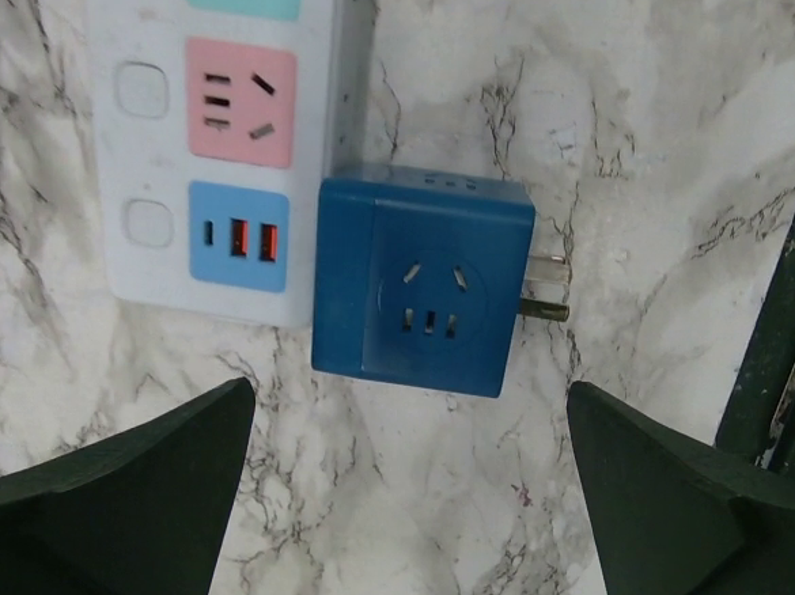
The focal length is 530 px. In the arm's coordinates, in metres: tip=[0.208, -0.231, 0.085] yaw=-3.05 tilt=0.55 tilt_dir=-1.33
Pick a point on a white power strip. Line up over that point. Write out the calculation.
White power strip: at (231, 95)
Where the gripper would land: (415, 374)
Gap right in the picture ≈ -0.058 m
Gap up in the picture ≈ 0.081 m
Picture right, in the arm's axes = (cos(yaw), sin(yaw)) = (cos(-3.05), sin(-3.05)) = (-0.996, -0.091)
Picture up, in the arm's axes = (-sin(yaw), cos(yaw)) = (0.091, -0.996)
Move = gap right · picture right + gap up · picture up = -0.058 · (-0.996, -0.091) + 0.081 · (0.091, -0.996) = (0.065, -0.075) m
Goal = tip + move = (0.208, -0.231) + (0.065, -0.075) = (0.273, -0.306) m
Length of the move = √(0.065² + (-0.075)²) = 0.099 m
Already lined up (within 0.02 m)? 0.099 ≥ 0.02, so no
